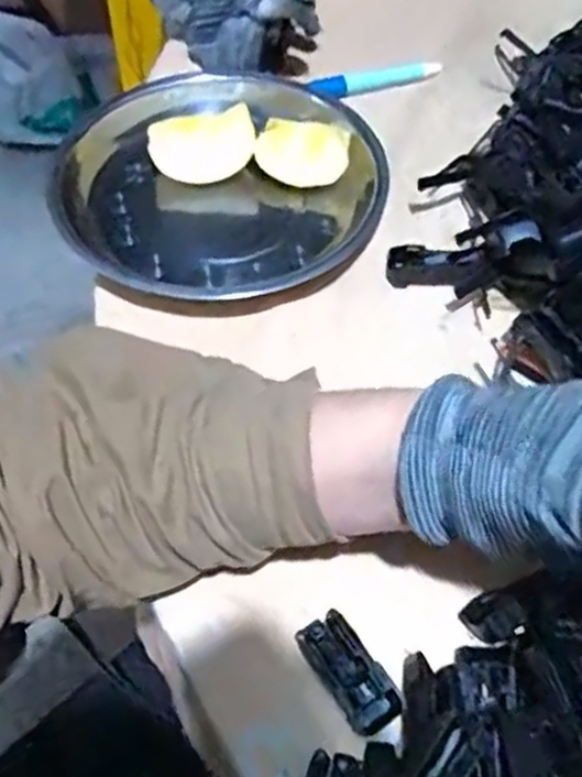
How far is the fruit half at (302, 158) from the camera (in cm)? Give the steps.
Edge pixels: (253, 153), (348, 153)
Real span ≈ 5.6 cm
Span in the image = 348 − 253 = 95 px
Focal length ≈ 780 px
Depth = focal length × real span ÷ span in the image = 780 × 5.6 ÷ 95 = 46.0 cm
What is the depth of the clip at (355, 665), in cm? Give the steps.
Edge pixels: (315, 620), (385, 727)
Real span ≈ 4.9 cm
Span in the image = √((385 − 315)² + (727 − 620)²) = 128 px
Depth = focal length × real span ÷ span in the image = 780 × 4.9 ÷ 128 = 29.9 cm
